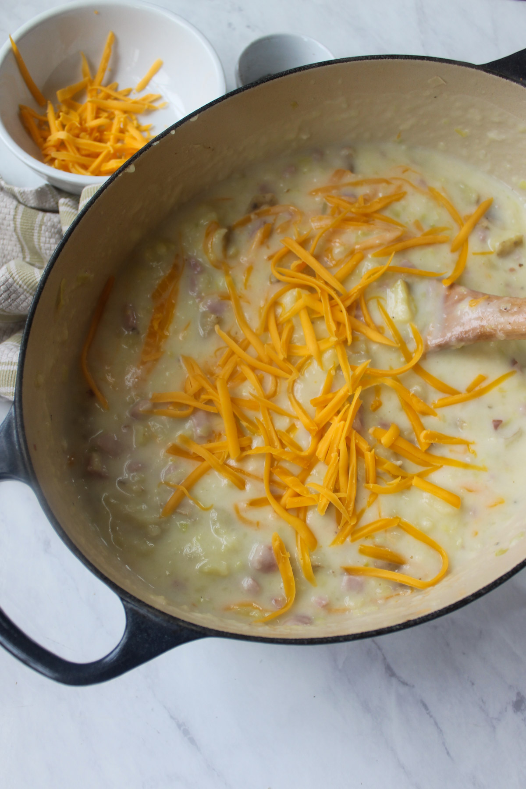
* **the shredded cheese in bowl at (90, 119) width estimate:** 7.7 cm
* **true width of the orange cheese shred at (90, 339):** 0.4 cm
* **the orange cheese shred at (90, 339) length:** 6.5 cm
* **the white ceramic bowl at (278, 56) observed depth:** 49.4 cm
